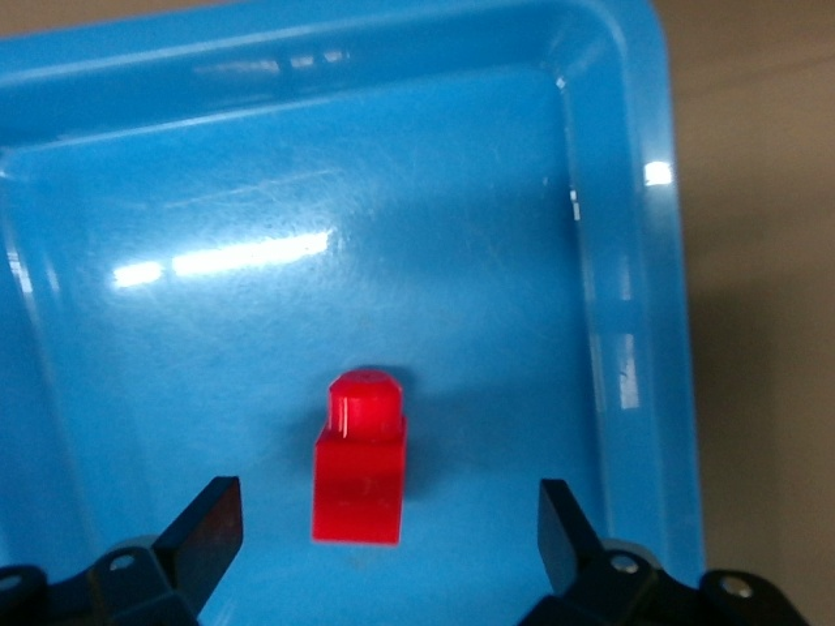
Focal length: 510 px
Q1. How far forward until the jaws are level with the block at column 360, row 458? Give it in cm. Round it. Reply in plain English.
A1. Ignoring sideways offset, the block at column 360, row 458 is ahead of the fingertips along the tool axis by 1 centimetre.

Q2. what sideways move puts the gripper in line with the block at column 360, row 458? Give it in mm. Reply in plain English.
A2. The lateral move that lines the hand up with the block at column 360, row 458 is 11 millimetres left.

